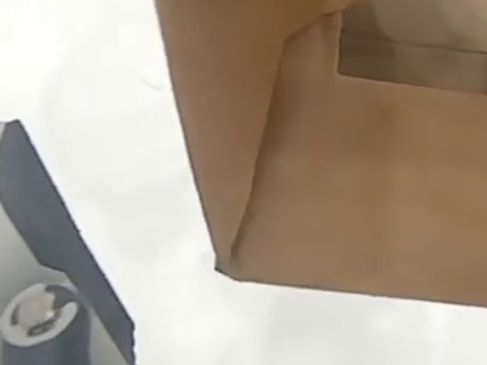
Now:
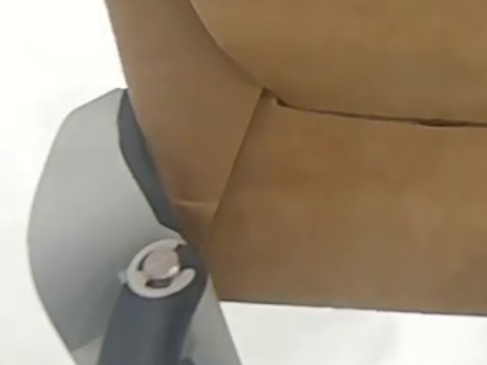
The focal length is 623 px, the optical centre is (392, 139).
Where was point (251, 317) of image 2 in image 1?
[161, 309]
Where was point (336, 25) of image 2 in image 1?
moved
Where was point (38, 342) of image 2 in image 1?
out of view
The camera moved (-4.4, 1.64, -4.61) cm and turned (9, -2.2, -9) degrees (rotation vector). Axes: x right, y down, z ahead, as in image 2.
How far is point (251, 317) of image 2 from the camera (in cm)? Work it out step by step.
Match in image 1: (161, 309)
Lens distortion: small
Corrected for the turn = (161, 309) rotated by (-9, 2.2, 9) degrees = (144, 377)
Shift in x = 144 - 251 = -107 px
Pixels from centre = 144 - 392 = -248 px
Depth = (focal length * move right - pixels from centre * move ahead) / shift = (623 * (-4.4) - (-248) * (-4.61)) / (-107) = (-2741.2 - 1143.28) / (-107) = -3884.48 / (-107) = 36.3 cm
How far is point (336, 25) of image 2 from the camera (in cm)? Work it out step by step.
Match in image 1: it moved, so can't triangulate
Depth by eye: about 8.2 cm
